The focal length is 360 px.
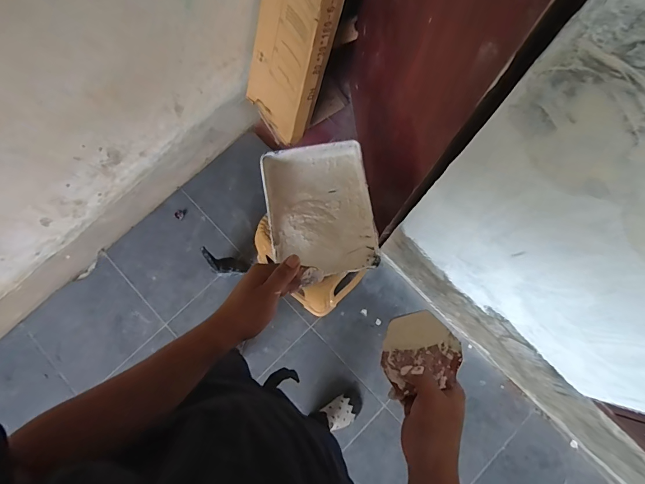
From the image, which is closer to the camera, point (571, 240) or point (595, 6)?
point (595, 6)

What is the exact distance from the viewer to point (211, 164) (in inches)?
59.73

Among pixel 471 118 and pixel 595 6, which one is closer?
pixel 595 6

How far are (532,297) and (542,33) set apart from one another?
56.6 centimetres

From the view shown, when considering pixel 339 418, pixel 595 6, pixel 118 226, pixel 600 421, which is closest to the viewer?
pixel 595 6

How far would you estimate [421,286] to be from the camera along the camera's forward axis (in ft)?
4.43

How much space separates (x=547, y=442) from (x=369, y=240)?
1007 millimetres

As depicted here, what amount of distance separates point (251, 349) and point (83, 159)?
2.902ft

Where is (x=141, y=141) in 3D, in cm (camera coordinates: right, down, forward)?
(-67.9, -37.7, 135.6)

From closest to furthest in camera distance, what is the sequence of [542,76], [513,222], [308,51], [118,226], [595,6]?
1. [595,6]
2. [542,76]
3. [513,222]
4. [308,51]
5. [118,226]

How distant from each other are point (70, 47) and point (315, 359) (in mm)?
1201

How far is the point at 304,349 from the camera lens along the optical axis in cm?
133.5

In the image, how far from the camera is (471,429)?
1263 millimetres

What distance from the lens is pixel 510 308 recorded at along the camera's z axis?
0.89m

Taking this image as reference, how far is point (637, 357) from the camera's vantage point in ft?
2.11

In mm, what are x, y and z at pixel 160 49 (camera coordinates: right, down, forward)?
(-512, -607, 1142)

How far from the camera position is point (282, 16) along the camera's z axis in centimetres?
123.0

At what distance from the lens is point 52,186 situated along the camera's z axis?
3.965 ft

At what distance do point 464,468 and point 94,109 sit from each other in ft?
5.55

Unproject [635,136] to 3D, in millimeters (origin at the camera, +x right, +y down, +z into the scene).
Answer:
(331, -111, 381)

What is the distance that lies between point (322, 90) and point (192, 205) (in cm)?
72.4

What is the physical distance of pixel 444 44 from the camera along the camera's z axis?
0.63 m

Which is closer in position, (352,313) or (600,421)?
(600,421)
